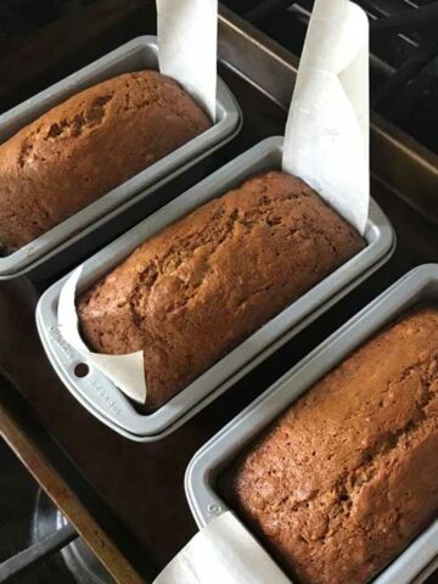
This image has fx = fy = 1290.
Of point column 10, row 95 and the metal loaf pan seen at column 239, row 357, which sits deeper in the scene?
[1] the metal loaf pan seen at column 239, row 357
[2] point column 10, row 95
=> [2] point column 10, row 95
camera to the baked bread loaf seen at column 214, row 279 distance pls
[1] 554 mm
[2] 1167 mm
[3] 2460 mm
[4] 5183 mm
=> [1] 554 mm
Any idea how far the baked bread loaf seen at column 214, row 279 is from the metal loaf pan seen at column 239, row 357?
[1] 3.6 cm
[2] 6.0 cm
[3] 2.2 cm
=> [1] 3.6 cm
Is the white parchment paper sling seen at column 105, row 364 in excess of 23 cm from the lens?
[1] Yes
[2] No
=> [1] Yes
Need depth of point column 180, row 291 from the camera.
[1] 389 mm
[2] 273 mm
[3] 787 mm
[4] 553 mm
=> [4] 553 mm
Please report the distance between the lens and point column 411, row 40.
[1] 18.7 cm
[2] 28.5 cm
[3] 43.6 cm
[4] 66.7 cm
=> [4] 66.7 cm
